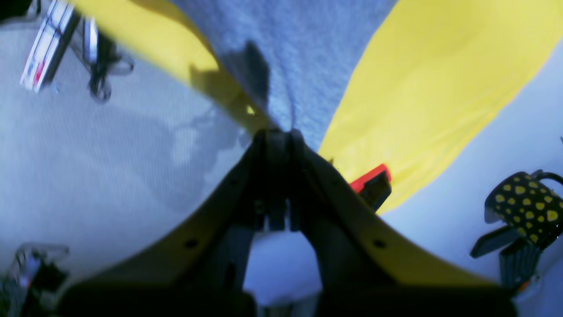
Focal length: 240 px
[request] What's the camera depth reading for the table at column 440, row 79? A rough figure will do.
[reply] 23cm.
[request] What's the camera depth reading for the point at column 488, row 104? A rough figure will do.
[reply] 27cm.
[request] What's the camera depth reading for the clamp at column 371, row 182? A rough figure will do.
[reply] 28cm.
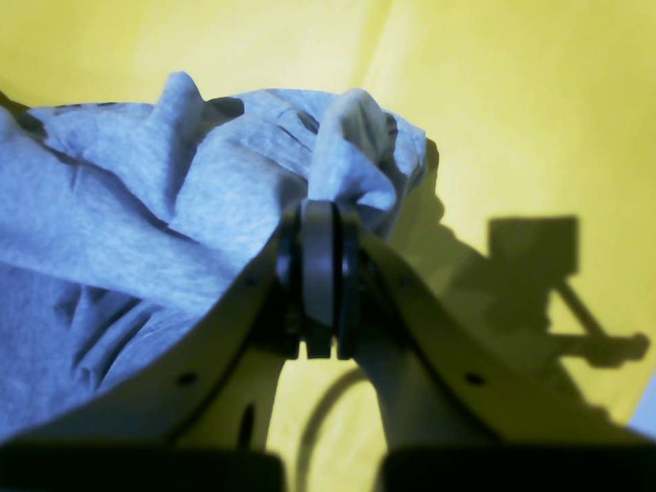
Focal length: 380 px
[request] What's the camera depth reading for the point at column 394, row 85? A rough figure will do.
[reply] 21cm.
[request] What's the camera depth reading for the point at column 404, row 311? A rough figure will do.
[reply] 8cm.
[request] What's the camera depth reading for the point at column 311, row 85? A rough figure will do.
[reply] 21cm.
